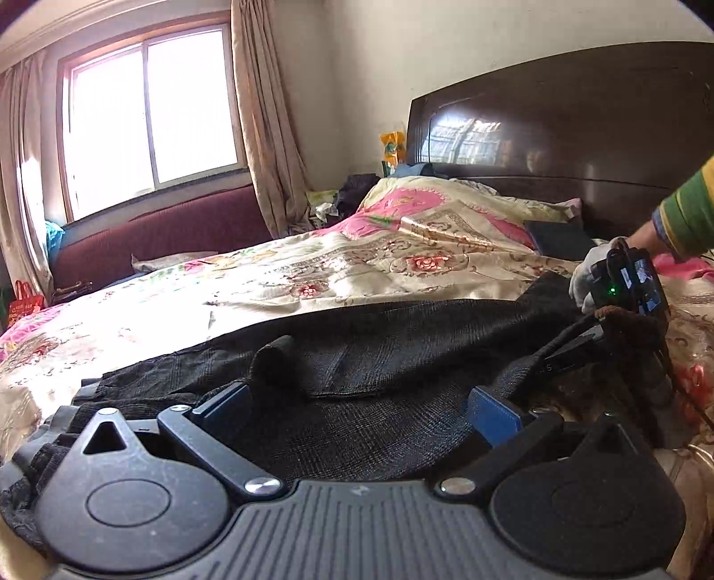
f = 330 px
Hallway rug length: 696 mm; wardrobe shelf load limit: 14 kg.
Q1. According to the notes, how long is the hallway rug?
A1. The hallway rug is 696 mm long.

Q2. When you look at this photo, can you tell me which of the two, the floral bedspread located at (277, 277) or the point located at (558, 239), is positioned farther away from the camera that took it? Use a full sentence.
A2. As for the floral bedspread located at (277, 277) and the point located at (558, 239), the farther away is the floral bedspread.

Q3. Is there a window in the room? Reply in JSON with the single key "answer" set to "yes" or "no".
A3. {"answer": "yes"}

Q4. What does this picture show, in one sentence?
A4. A black two-jawed gripper faces a dark garment spread on a bed with a floral cover, while a gloved hand holds a black device at the right, in a bedroom with a bright window.

